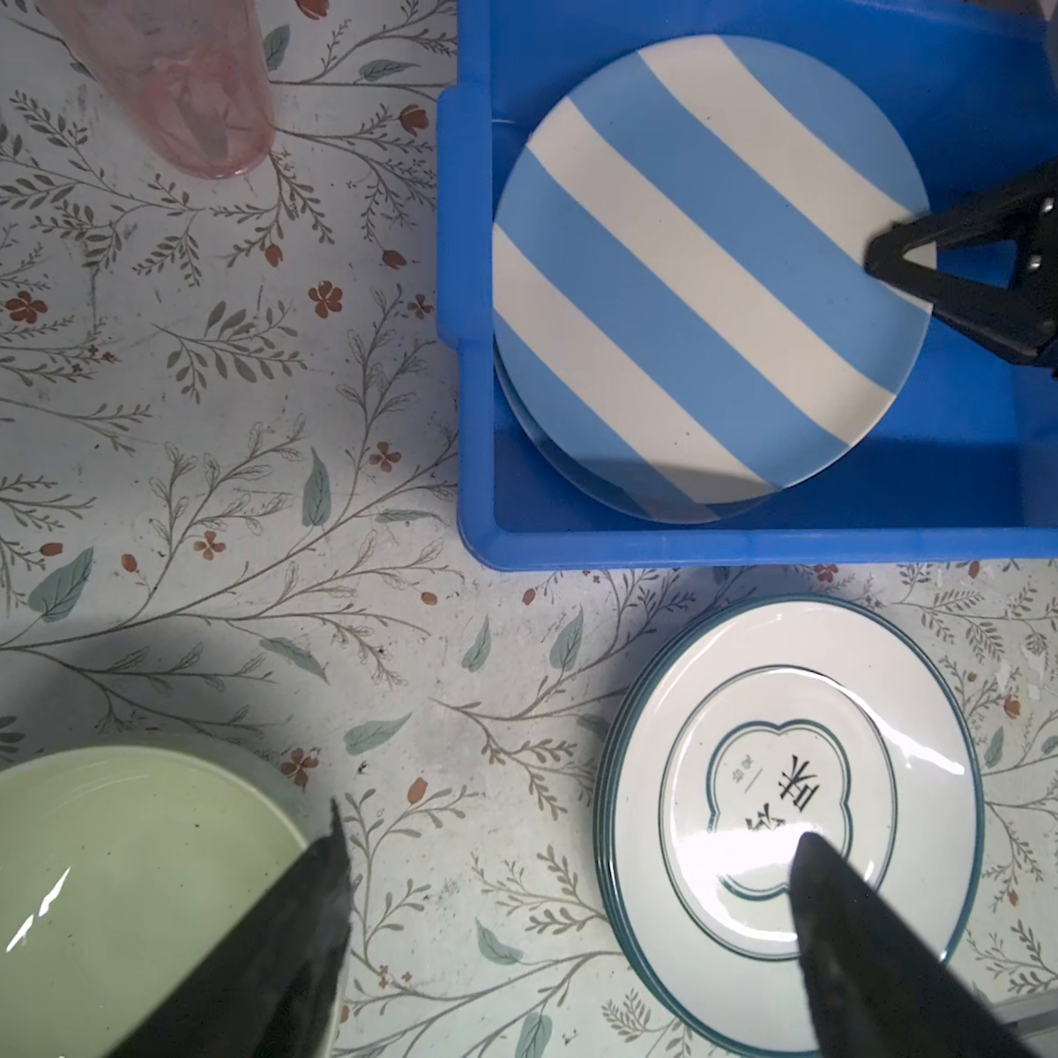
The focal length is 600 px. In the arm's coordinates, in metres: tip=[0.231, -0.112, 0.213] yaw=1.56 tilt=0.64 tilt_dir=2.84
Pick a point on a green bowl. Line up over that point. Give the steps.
Green bowl: at (37, 912)
Going straight down, the gripper lands at: (471, 702)
Error right in the image ≈ -0.177 m
Error up in the image ≈ -0.074 m
Image right, in the arm's axes = (cos(yaw), sin(yaw)) = (cos(1.56), sin(1.56)) = (0.011, 1.000)
Image up, in the arm's axes = (-sin(yaw), cos(yaw)) = (-1.000, 0.011)
Move = error right × image right + error up × image up = -0.177 × (0.011, 1.000) + (-0.074) × (-1.000, 0.011) = (0.072, -0.178) m
New position = tip + move = (0.231, -0.112) + (0.072, -0.178) = (0.303, -0.290) m
Length of the move = √(0.072² + (-0.178)²) = 0.192 m
Lined up before moving (within 0.02 m)? 0.192 ≥ 0.02, so no
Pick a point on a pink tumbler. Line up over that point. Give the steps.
Pink tumbler: at (172, 56)
Going straight down, the gripper lands at: (471, 702)
Error right in the image ≈ -0.120 m
Error up in the image ≈ 0.232 m
Image right, in the arm's axes = (cos(yaw), sin(yaw)) = (cos(1.56), sin(1.56)) = (0.011, 1.000)
Image up, in the arm's axes = (-sin(yaw), cos(yaw)) = (-1.000, 0.011)
Move = error right × image right + error up × image up = -0.120 × (0.011, 1.000) + 0.232 × (-1.000, 0.011) = (-0.233, -0.117) m
New position = tip + move = (0.231, -0.112) + (-0.233, -0.117) = (-0.002, -0.229) m
Length of the move = √((-0.233)² + (-0.117)²) = 0.261 m
Lined up before moving (within 0.02 m)? 0.261 ≥ 0.02, so no
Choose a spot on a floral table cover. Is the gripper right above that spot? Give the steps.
Floral table cover: at (90, 416)
Going straight down, the gripper lands at: (471, 702)
Error right in the image ≈ -0.173 m
Error up in the image ≈ 0.123 m
Image right, in the arm's axes = (cos(yaw), sin(yaw)) = (cos(1.56), sin(1.56)) = (0.011, 1.000)
Image up, in the arm's axes = (-sin(yaw), cos(yaw)) = (-1.000, 0.011)
Move = error right × image right + error up × image up = -0.173 × (0.011, 1.000) + 0.123 × (-1.000, 0.011) = (-0.125, -0.172) m
New position = tip + move = (0.231, -0.112) + (-0.125, -0.172) = (0.106, -0.284) m
Length of the move = √((-0.125)² + (-0.172)²) = 0.213 m
Lined up (within 0.02 m)? 0.213 ≥ 0.02, so no
